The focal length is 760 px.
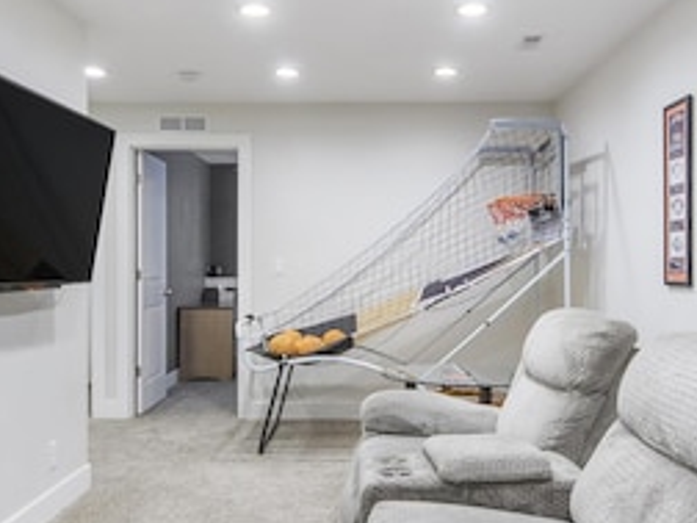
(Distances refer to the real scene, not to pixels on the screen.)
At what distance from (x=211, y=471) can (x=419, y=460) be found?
2.01 meters

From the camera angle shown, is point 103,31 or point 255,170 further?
point 255,170

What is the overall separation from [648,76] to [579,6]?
53 centimetres

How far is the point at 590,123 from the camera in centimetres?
468

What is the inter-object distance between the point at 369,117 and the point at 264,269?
1362mm

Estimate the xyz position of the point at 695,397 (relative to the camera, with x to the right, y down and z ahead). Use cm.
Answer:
(79, 31, 170)

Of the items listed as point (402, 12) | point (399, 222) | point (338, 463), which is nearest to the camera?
point (402, 12)

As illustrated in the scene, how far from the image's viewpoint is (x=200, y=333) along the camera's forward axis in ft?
23.1

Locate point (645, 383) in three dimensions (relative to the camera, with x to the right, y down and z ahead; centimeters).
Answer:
(78, 32, 196)

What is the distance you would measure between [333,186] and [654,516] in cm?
410

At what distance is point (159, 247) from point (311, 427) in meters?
1.95

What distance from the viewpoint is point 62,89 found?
353 centimetres

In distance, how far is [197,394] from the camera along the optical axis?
6403mm

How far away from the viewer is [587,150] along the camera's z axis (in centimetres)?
472

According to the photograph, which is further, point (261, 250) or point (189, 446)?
point (261, 250)

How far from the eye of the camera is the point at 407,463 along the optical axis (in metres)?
2.49

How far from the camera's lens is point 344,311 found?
5.43 meters

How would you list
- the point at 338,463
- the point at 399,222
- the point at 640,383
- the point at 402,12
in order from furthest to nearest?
the point at 399,222
the point at 338,463
the point at 402,12
the point at 640,383

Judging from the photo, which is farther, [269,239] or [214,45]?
[269,239]

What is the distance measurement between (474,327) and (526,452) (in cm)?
332

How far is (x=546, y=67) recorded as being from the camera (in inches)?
181

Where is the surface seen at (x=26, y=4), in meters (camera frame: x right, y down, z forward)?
(-1.33, -1.06, 3.15)

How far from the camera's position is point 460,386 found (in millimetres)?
4363
